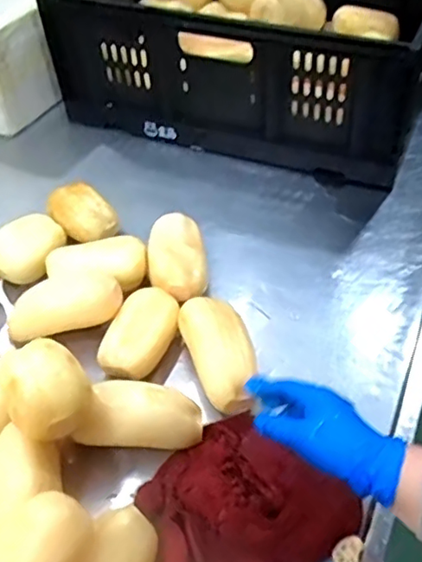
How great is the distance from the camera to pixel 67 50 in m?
1.048

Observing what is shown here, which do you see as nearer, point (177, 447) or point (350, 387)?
point (177, 447)

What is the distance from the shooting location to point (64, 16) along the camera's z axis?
1008 mm

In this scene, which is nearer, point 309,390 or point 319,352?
point 309,390

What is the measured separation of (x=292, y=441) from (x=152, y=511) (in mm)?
167

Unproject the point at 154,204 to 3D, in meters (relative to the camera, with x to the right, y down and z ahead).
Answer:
(-0.091, -0.123, 0.981)

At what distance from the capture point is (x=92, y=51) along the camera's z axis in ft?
3.381

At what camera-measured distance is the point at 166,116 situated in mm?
1039

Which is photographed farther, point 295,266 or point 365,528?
point 295,266

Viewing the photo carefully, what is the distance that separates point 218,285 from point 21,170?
1.484ft

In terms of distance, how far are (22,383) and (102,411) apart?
82 mm

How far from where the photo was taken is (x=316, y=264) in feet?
2.754

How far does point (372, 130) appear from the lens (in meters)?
0.899

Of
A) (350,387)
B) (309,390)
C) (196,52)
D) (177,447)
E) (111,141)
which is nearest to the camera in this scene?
(309,390)

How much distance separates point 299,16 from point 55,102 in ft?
1.533

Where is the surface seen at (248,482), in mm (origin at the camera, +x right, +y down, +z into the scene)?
(38, 205, 587)

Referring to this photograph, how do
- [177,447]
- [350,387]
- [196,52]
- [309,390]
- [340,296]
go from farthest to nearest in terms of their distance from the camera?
[196,52]
[340,296]
[350,387]
[177,447]
[309,390]

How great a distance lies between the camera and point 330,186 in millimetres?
981

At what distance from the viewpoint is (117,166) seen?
1.038m

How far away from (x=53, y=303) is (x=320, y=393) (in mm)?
375

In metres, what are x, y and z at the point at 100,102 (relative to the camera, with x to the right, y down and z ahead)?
(-0.194, -0.314, 1.088)

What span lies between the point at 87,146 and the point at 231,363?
0.593 meters

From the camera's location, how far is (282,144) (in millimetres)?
996
